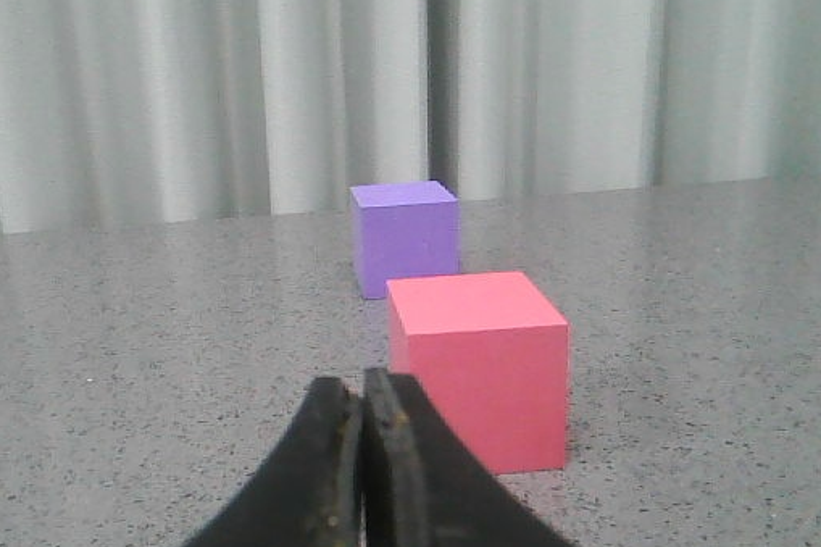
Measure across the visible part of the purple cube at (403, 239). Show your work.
True size ≈ 6.4 cm
Opposite edges: (354, 242), (457, 236)
Size in the image = √((457 - 354)² + (242 - 236)²) = 103 px
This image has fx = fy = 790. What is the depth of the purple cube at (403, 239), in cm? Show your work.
Depth = focal length × true size / size in the image = 790 × 6.4 / 103 = 49.1 cm
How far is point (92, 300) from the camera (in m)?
0.515
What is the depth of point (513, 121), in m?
0.750
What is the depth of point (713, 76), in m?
0.758
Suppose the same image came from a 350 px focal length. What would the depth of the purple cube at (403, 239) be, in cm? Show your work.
Depth = focal length × true size / size in the image = 350 × 6.4 / 103 = 21.7 cm
